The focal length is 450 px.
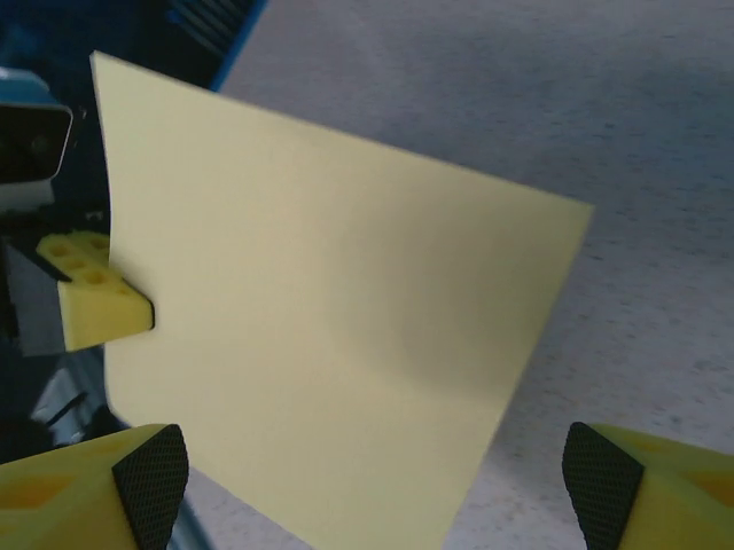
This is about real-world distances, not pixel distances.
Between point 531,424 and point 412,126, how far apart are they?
280mm

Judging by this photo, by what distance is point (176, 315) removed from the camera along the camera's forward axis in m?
0.206

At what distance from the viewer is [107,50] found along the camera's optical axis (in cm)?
65.8

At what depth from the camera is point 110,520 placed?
0.223 ft

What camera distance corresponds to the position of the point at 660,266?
259mm

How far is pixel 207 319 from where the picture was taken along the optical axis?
0.197 m

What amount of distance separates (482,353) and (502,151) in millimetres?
251

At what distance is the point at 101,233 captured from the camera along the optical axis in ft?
0.769

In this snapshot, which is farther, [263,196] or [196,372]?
[196,372]

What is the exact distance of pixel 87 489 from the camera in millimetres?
64

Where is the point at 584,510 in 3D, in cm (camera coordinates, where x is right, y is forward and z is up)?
(4.2, 8.6, -4.5)

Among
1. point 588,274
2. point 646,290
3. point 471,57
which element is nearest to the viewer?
point 646,290

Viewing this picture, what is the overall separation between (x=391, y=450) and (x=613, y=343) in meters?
0.164

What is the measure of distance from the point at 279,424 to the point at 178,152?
0.120 meters

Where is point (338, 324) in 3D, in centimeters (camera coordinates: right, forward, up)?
(-1.1, 16.5, -1.7)

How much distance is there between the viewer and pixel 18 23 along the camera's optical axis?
1.936 ft

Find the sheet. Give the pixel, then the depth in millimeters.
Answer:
[334,332], 166 millimeters

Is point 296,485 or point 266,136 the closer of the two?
point 266,136
